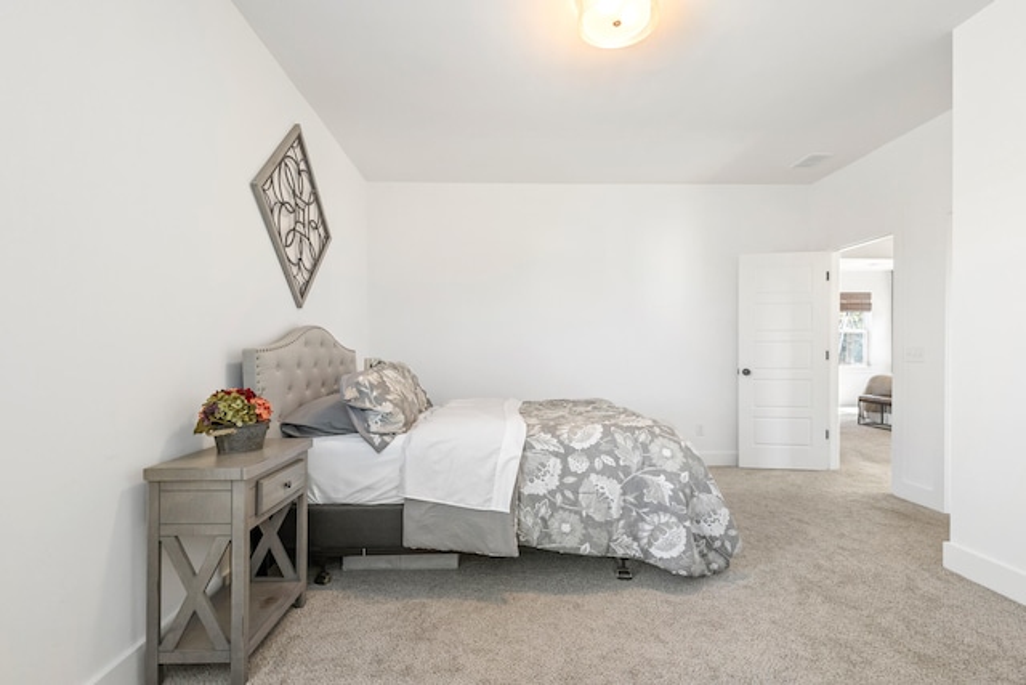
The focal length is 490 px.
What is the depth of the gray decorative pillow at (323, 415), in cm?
245.5
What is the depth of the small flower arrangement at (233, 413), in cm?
177.3
